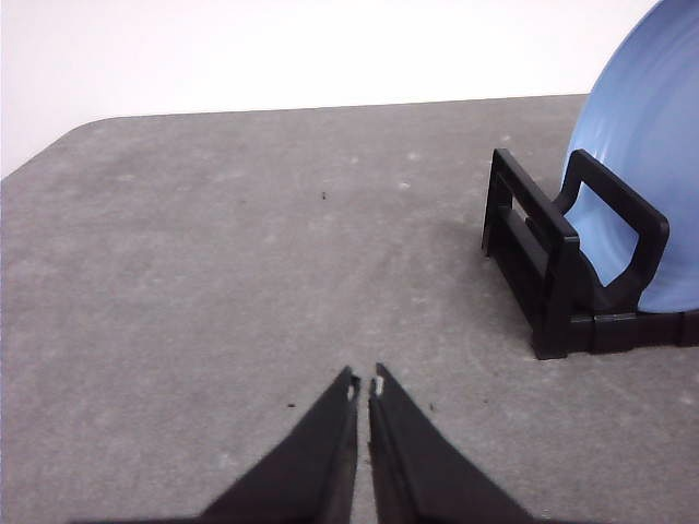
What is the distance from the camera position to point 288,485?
0.07 meters

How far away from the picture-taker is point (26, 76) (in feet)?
2.20

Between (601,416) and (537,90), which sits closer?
(601,416)

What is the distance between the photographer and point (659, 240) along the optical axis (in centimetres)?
25.2

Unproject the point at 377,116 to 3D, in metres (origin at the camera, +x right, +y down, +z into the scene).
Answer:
(0.018, -0.193, 0.659)

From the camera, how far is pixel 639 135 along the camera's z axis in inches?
13.33

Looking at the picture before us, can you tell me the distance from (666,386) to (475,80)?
52.4cm

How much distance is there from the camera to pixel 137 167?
54.8 cm

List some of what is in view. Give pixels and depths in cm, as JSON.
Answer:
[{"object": "blue plate", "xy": [650, 143], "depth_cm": 33.0}]

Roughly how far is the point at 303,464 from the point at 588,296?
0.24 meters

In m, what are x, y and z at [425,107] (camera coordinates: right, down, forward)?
(0.084, -0.209, 0.676)

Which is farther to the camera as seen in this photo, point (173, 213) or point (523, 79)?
point (523, 79)

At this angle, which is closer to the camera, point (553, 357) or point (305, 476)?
point (305, 476)

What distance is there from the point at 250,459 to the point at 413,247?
20.4 centimetres

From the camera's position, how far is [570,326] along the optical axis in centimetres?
27.3

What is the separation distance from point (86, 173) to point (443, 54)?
18.15 inches

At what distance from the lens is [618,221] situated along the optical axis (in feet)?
1.10

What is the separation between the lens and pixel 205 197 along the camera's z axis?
1.562 ft
